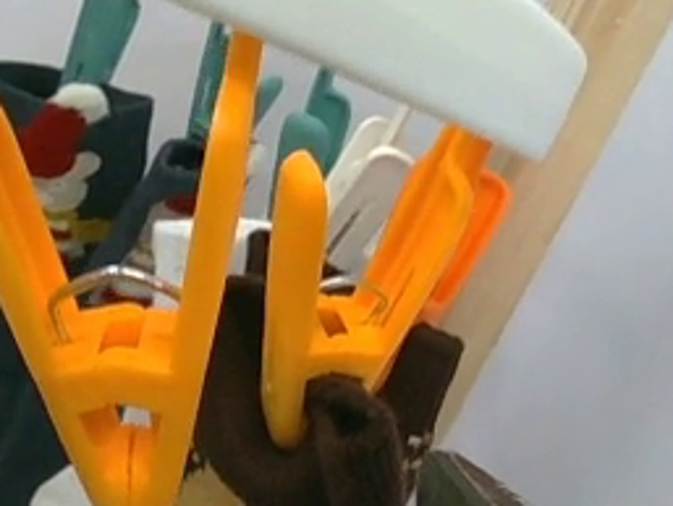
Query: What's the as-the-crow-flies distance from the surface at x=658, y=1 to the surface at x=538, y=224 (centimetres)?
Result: approximately 5.7 centimetres
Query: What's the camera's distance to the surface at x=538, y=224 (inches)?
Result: approximately 10.2 inches
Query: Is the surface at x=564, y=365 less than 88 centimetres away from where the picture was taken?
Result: yes
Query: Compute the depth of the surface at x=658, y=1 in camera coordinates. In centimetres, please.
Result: approximately 23.9 centimetres
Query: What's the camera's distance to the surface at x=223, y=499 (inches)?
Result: approximately 7.8 inches
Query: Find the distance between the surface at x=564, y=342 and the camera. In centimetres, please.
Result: approximately 40.1 centimetres
